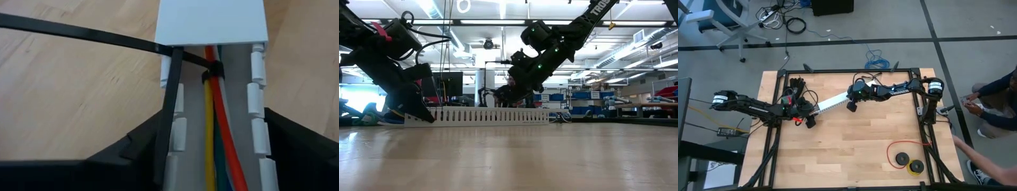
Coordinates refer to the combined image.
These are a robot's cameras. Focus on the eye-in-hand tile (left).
Q1. Tell me whether the black ziptie located at (168, 119) is left or right of the end effector.
A1. left

